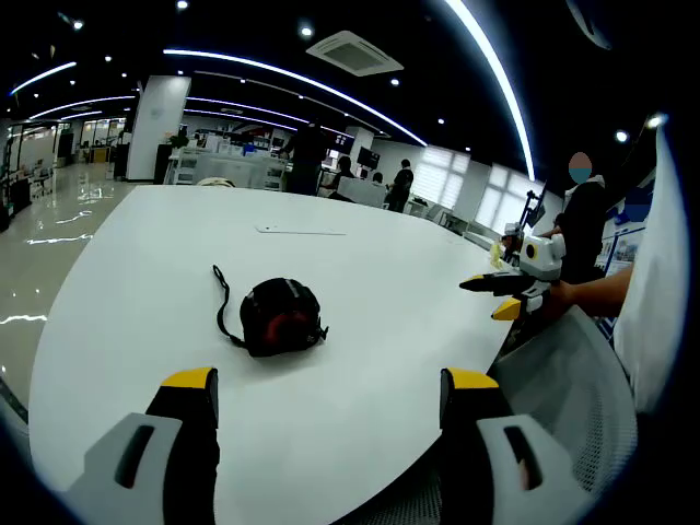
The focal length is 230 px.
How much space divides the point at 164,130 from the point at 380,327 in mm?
5345

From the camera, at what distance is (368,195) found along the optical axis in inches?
85.66

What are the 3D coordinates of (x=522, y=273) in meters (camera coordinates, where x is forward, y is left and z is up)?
(0.307, -0.315, -0.010)

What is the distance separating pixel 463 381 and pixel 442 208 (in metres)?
5.875

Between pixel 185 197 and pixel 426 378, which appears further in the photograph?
pixel 185 197

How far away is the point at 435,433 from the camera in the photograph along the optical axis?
0.194 metres

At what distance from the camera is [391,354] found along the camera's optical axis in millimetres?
304

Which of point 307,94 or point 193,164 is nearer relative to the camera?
point 193,164

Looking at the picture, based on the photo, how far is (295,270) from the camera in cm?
44.9

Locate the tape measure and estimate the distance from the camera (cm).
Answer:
(281, 314), 22.0 cm

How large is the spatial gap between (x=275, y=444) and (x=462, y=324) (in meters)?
0.432

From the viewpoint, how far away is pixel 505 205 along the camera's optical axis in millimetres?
4315

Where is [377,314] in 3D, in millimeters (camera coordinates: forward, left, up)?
(391, -65, -81)

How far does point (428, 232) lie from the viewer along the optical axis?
1.371 metres

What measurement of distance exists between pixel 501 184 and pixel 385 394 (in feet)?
20.059

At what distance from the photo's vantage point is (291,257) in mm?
493

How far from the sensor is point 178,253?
0.366 m

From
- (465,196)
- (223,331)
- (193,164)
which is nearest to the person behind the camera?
(223,331)
